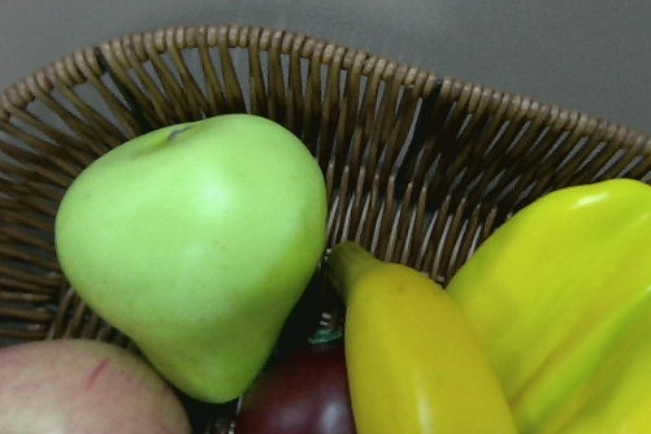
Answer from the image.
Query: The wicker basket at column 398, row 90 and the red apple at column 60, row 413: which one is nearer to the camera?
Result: the red apple
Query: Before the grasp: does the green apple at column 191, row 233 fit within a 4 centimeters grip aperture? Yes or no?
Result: no
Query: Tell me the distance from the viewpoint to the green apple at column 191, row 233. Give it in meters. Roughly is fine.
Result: 0.15 meters
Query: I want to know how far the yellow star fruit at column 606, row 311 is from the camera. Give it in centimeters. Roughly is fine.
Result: 15 centimeters
